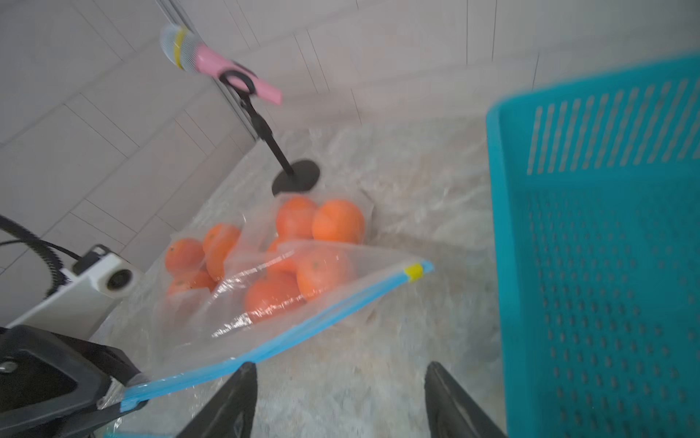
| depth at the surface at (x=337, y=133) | 25.3 in. |
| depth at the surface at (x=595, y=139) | 11.3 in. |
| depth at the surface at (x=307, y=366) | 12.5 in. |
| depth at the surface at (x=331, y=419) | 10.7 in. |
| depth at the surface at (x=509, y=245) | 7.8 in. |
